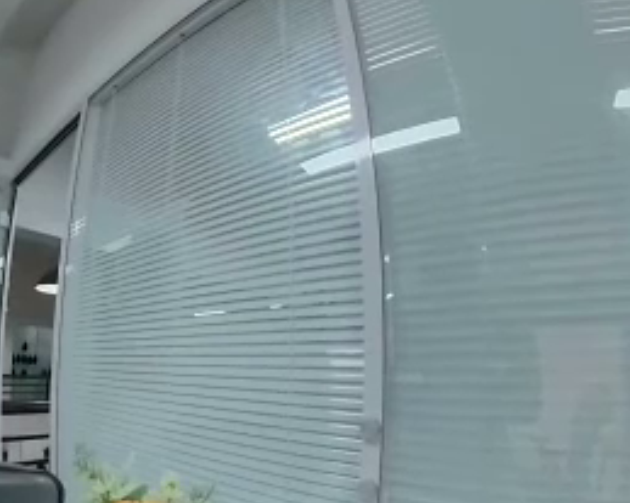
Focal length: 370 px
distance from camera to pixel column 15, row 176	66.9 in
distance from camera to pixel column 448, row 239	22.9 in
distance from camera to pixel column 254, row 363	26.3 in
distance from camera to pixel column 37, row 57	82.0 in
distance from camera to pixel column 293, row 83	32.8 in
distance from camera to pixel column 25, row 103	76.1 in
